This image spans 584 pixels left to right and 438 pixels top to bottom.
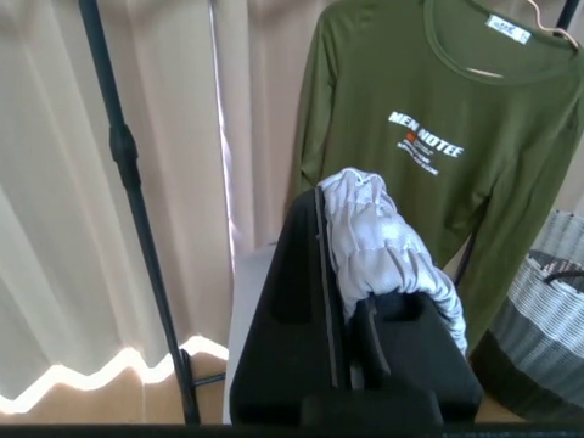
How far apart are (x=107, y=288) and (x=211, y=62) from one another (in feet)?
2.182

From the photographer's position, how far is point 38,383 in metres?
1.179

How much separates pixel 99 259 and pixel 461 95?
875mm

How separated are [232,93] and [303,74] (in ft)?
0.498

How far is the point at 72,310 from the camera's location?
1.032 m

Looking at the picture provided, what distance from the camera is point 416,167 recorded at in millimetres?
744

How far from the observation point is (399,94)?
0.712 metres

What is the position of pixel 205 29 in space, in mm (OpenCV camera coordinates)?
(-150, -327, 686)

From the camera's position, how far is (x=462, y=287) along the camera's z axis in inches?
32.73

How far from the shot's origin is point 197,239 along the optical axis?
0.983 m

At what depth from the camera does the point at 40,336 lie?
105.7 centimetres

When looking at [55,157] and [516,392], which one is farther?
[516,392]

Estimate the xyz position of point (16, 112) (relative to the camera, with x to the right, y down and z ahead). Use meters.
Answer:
(-0.485, -0.188, 0.702)

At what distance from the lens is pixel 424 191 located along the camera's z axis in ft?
2.512

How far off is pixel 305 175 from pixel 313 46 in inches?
10.50

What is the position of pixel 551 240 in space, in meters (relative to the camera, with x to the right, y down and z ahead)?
(0.764, 0.063, 1.140)

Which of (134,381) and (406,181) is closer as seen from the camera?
(406,181)

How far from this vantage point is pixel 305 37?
2.465 feet

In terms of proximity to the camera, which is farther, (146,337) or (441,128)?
(146,337)

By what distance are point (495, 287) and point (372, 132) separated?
15.95 inches

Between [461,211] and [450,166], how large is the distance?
0.333ft
